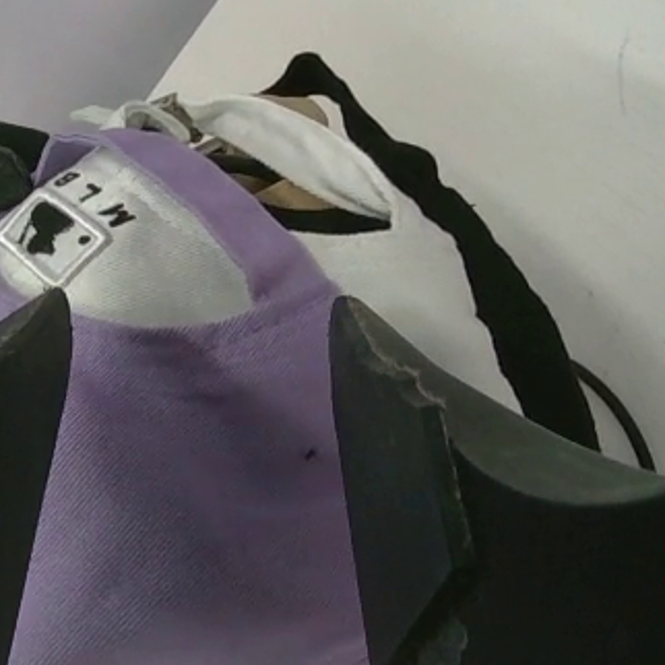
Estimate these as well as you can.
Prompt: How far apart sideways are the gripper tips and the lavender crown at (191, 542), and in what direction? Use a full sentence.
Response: For the fingers to line up with the lavender crown at (191, 542), the hand should shift 1mm left.

